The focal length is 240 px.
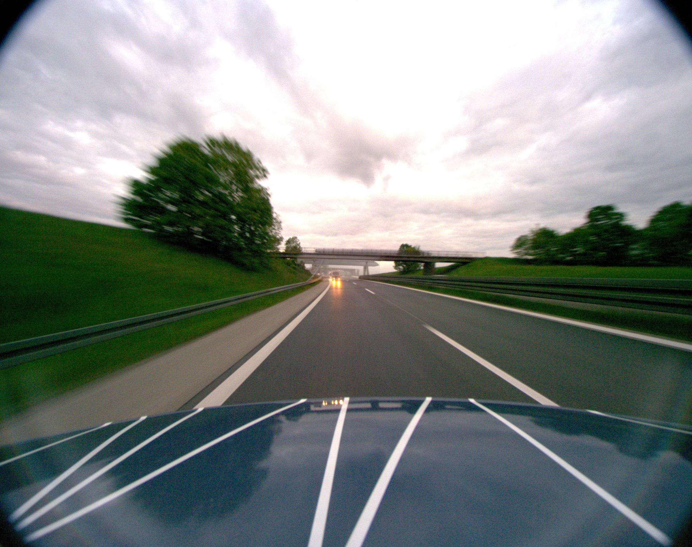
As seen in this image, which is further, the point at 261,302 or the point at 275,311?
the point at 261,302

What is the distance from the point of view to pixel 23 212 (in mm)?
11959

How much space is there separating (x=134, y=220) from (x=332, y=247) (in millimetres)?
39553

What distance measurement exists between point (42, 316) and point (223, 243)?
21356mm

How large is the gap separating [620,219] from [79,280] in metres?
77.0

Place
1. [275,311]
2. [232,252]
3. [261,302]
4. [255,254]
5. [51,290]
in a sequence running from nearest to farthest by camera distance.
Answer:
1. [51,290]
2. [275,311]
3. [261,302]
4. [232,252]
5. [255,254]

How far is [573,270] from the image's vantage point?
28136mm

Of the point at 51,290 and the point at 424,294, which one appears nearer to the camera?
the point at 51,290

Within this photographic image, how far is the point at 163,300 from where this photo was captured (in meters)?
10.8

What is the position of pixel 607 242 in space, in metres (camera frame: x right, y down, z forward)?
(52.91, -6.86, 49.42)

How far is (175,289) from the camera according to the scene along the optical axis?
1256cm

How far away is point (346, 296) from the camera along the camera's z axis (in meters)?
17.5

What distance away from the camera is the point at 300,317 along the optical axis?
954cm

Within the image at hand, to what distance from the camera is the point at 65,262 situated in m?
9.55

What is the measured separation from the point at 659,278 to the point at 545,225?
41365 mm

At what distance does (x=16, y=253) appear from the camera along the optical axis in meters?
8.54

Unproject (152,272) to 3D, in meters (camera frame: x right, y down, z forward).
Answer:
(-10.29, -0.18, 12.79)

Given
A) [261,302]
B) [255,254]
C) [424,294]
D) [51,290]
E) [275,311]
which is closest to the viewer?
[51,290]

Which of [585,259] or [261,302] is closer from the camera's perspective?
[261,302]

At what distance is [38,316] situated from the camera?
6524 millimetres

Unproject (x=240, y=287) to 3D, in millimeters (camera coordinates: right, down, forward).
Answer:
(-8362, 861, 19109)

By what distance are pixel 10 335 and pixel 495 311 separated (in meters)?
14.1

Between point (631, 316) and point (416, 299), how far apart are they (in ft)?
27.4
